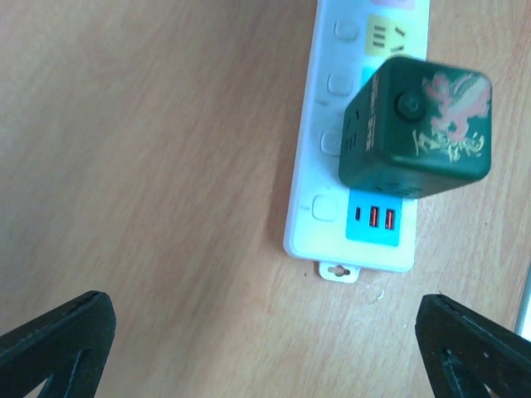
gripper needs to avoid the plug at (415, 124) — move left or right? left
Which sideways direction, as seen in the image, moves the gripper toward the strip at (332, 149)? right
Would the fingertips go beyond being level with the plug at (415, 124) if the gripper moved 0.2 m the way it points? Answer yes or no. Yes
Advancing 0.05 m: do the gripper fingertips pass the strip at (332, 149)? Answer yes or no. No
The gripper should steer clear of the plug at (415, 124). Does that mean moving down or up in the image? down
